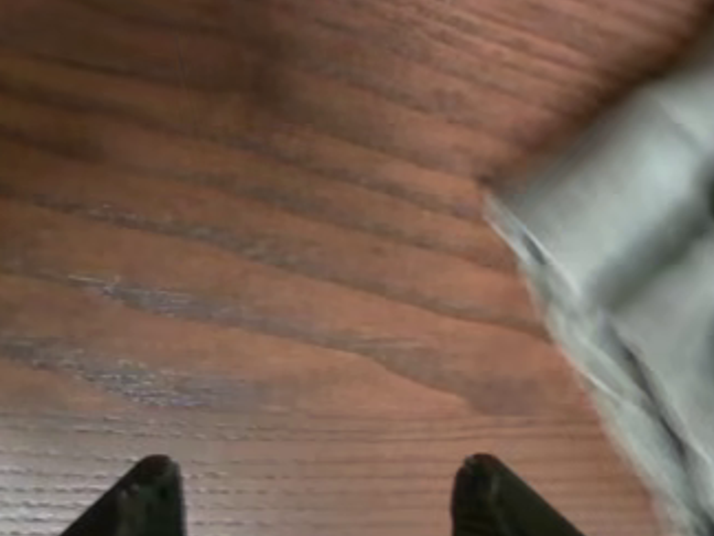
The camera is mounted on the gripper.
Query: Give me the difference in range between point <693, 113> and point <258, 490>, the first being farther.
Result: 3.2 centimetres
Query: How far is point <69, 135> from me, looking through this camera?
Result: 14.3 centimetres
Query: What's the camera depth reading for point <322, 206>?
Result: 16.7 centimetres
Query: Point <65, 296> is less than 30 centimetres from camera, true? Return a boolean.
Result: true
